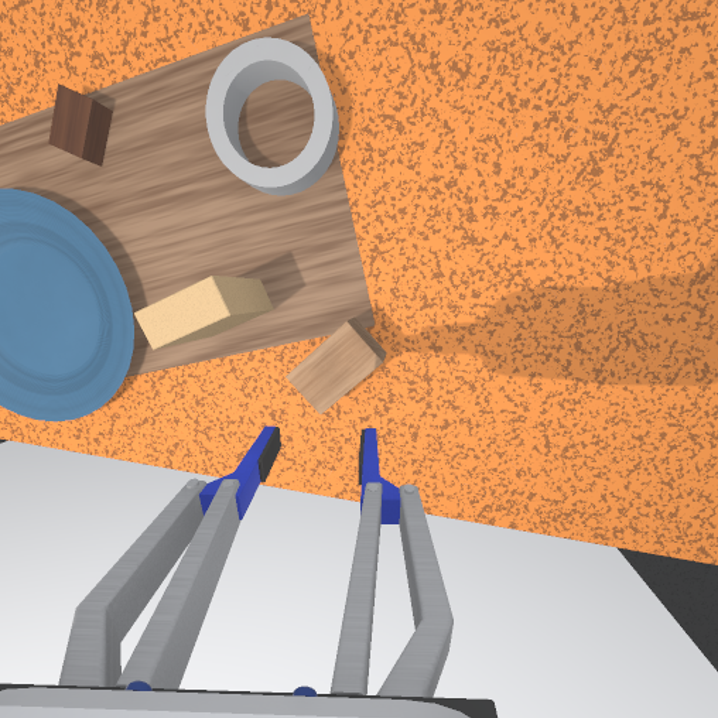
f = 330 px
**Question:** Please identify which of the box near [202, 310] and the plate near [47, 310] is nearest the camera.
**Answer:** box

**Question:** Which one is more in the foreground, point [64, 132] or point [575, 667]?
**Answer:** point [64, 132]

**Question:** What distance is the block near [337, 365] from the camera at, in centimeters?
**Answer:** 27.6

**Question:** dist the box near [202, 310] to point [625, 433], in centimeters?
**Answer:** 38.2

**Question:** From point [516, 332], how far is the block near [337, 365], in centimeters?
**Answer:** 16.6

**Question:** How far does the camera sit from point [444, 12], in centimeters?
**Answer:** 25.4

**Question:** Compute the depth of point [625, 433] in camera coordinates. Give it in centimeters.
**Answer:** 29.6

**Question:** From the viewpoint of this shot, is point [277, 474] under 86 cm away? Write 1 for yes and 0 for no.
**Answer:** 1

